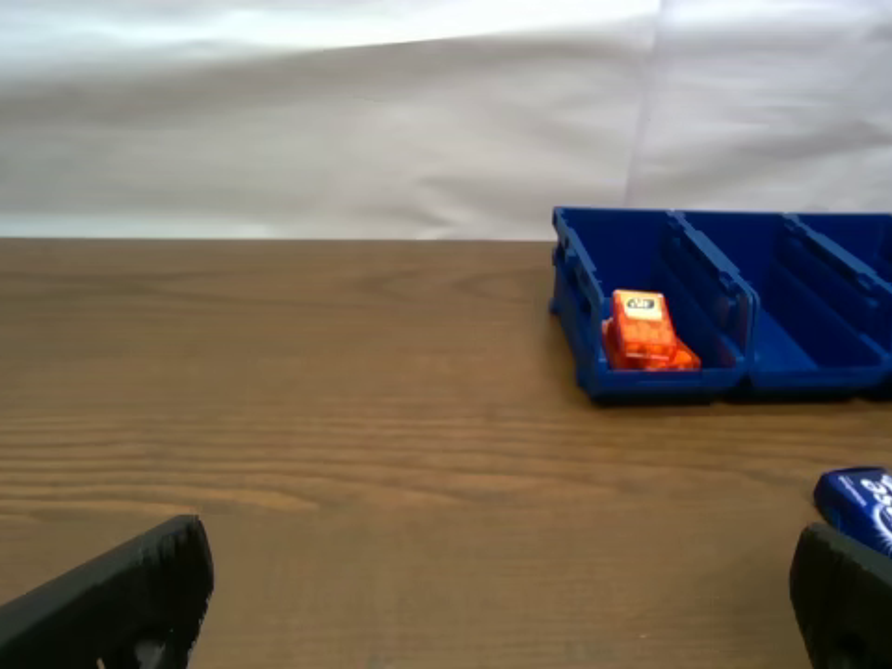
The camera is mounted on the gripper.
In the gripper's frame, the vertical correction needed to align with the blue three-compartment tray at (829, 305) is 0.101 m down.
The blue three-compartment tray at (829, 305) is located 0.425 m from the end effector's fingertips.
